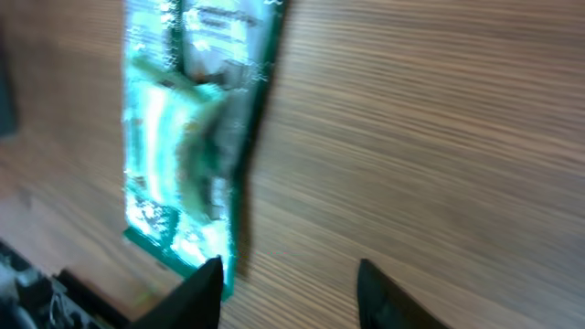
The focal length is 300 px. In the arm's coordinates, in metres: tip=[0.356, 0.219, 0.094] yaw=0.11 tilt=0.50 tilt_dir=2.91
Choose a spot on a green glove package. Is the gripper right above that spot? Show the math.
Green glove package: at (202, 42)
Where the gripper would land: (368, 180)
Gap right in the picture ≈ -0.113 m
Gap up in the picture ≈ 0.085 m
Picture right, in the arm's axes = (cos(yaw), sin(yaw)) = (cos(0.11), sin(0.11)) = (0.994, 0.110)
Picture up, in the arm's axes = (-sin(yaw), cos(yaw)) = (-0.110, 0.994)
Move = gap right × picture right + gap up × picture up = -0.113 × (0.994, 0.110) + 0.085 × (-0.110, 0.994) = (-0.122, 0.072) m
New position = tip + move = (0.356, 0.219) + (-0.122, 0.072) = (0.234, 0.291) m
Length of the move = √((-0.122)² + 0.072²) = 0.142 m
Lined up (within 0.02 m)? 0.142 ≥ 0.02, so no
